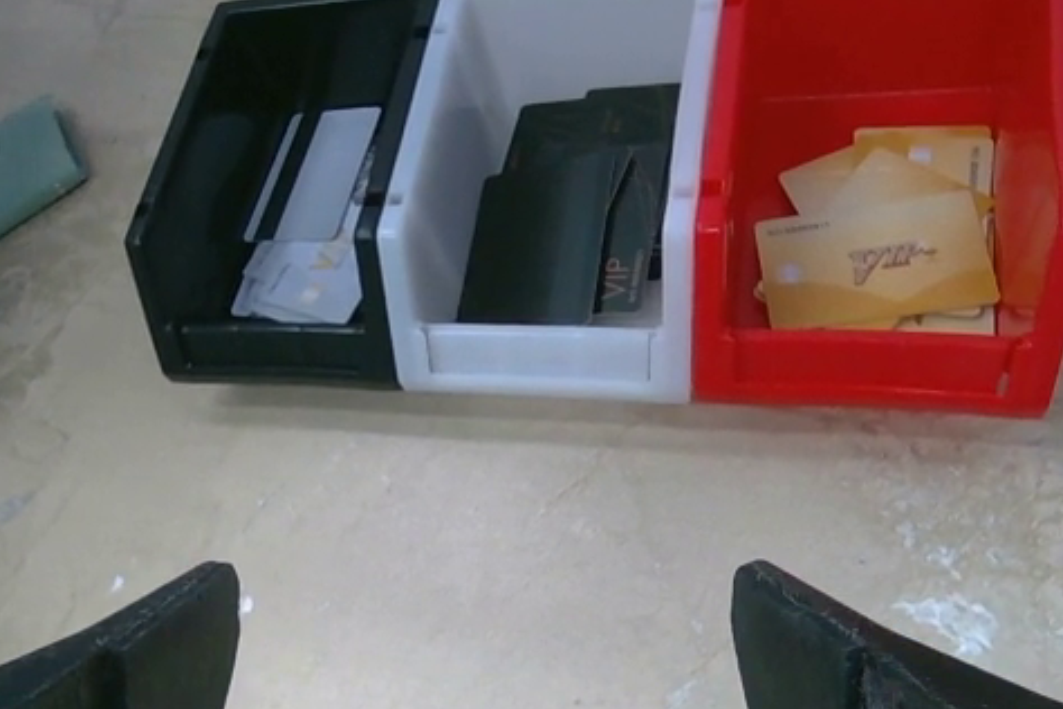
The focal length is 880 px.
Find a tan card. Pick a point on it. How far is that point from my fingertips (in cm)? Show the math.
Where the fingertips would meet: pixel (483, 581), depth ≈ 15.0 cm
Tan card: pixel (911, 256), depth ≈ 35.0 cm
Ahead = object depth − fingertip depth = 35.0 − 15.0 = 20.0 cm
Right of the fingertips ≈ 17.0 cm
Down from the fingertips ≈ -10.8 cm
Straight-line distance = √(ahead² + right² + down²) = √(20.0² + 17.0² + (-10.8)²) = 28.4 cm
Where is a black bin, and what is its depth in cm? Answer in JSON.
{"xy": [279, 59], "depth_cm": 44.1}
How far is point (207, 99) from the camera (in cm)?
41.0
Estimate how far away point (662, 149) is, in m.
0.391
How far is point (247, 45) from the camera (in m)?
0.431
